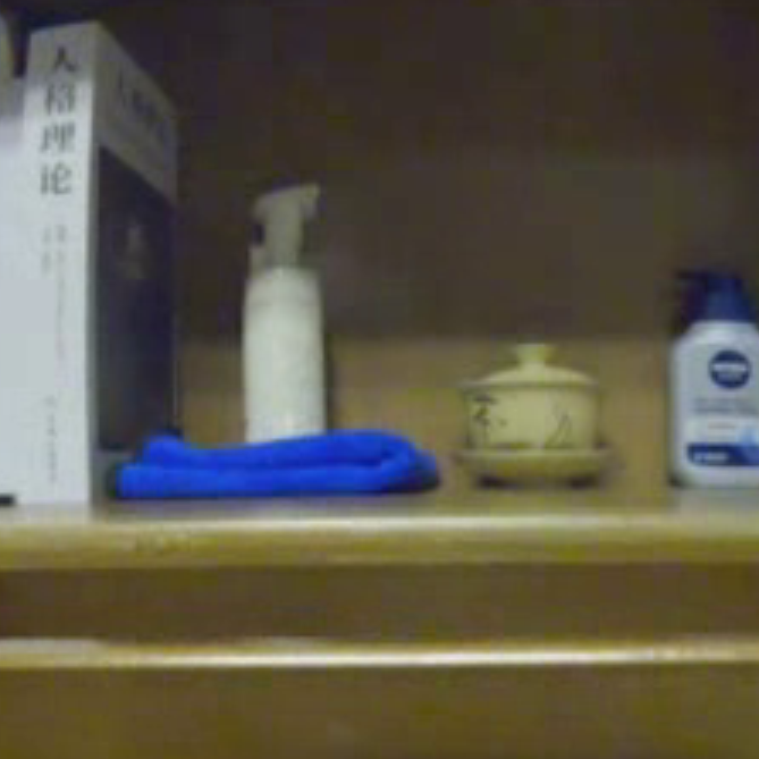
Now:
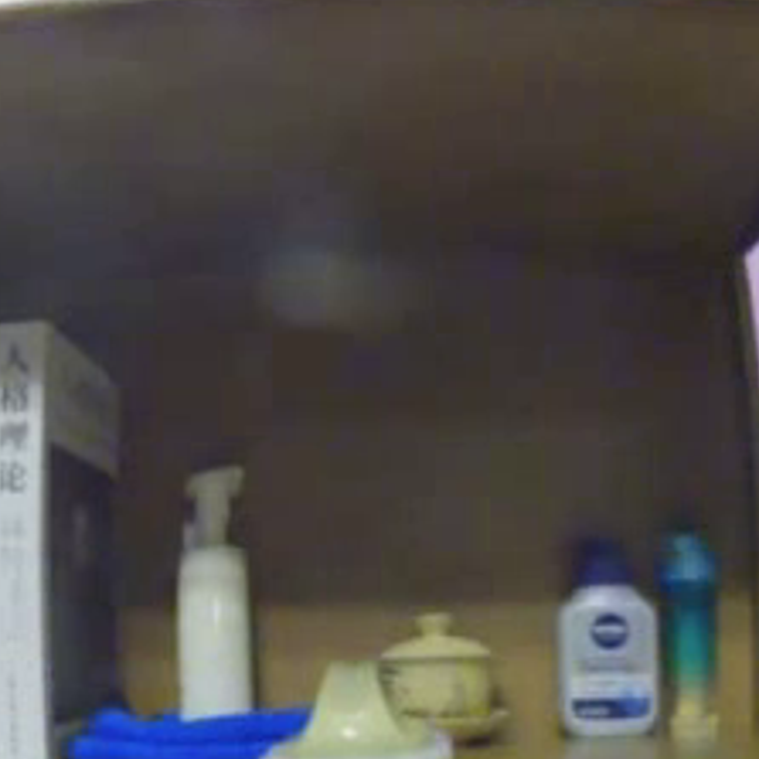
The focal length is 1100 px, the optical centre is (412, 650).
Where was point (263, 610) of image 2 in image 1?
[339, 342]
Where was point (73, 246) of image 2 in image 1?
out of view
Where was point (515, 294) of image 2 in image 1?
[620, 28]
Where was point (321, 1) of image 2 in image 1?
out of view
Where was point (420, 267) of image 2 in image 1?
out of view
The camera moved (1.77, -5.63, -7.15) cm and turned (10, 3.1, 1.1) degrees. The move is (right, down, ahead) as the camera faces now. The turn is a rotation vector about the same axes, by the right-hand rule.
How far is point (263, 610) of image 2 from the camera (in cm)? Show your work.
Match in image 1: (339, 342)
Lens distortion: too large to triangulate
Depth ≈ 69.6 cm
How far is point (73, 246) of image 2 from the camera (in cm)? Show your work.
Match in image 1: out of view, so can't triangulate
Depth ≈ 62.0 cm
